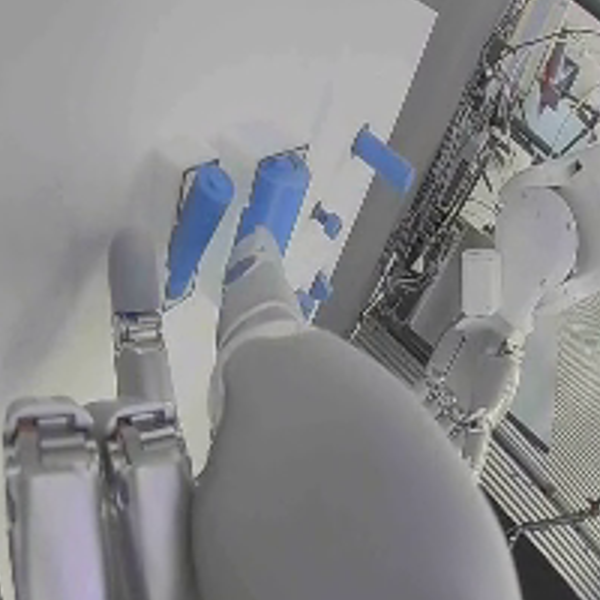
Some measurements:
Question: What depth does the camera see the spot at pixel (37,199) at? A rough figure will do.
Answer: 9 cm

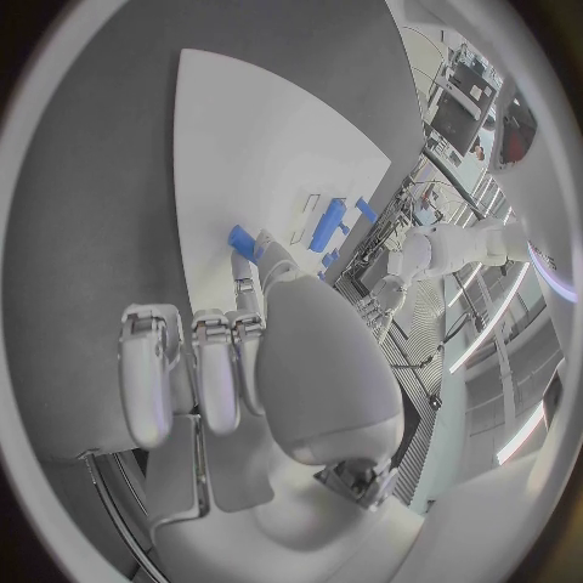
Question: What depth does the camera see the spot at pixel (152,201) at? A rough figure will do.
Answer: 7 cm

